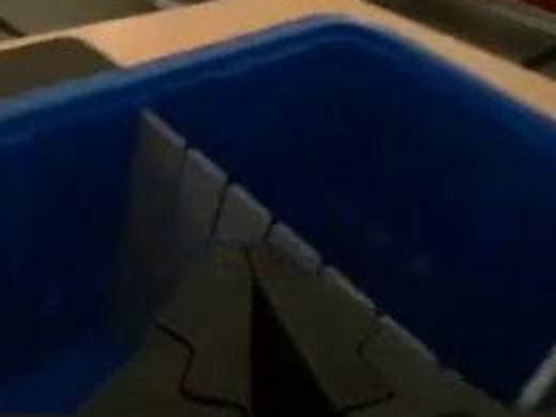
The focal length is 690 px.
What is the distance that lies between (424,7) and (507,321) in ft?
10.64

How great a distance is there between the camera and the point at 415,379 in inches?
2.65

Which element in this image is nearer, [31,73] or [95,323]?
[95,323]

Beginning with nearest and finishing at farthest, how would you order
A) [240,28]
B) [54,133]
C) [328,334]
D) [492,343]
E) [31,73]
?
1. [328,334]
2. [54,133]
3. [492,343]
4. [31,73]
5. [240,28]

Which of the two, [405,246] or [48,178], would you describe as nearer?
[48,178]

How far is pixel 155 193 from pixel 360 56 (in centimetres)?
20.1

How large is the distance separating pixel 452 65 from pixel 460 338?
0.637 feet

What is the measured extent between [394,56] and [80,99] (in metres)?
0.24

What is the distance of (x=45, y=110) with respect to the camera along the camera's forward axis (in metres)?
0.34

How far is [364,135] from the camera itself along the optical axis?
531 millimetres

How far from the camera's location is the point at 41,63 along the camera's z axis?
2.572 ft

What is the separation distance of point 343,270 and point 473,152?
150 millimetres

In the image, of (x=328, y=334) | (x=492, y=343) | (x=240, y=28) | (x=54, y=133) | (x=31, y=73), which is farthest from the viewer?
(x=240, y=28)

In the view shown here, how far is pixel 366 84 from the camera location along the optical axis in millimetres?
515

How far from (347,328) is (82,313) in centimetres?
38.4

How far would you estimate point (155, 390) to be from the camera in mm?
62

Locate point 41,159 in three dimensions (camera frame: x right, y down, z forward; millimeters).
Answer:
(-124, -26, 349)

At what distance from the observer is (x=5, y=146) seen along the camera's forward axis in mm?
329

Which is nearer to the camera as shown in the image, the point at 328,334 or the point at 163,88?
the point at 328,334

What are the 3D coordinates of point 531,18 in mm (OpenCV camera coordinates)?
(1140, -875, 3266)

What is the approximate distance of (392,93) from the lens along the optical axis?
0.51 m

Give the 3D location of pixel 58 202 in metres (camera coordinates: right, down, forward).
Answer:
(-0.122, -0.003, 0.373)

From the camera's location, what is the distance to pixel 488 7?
334.7cm
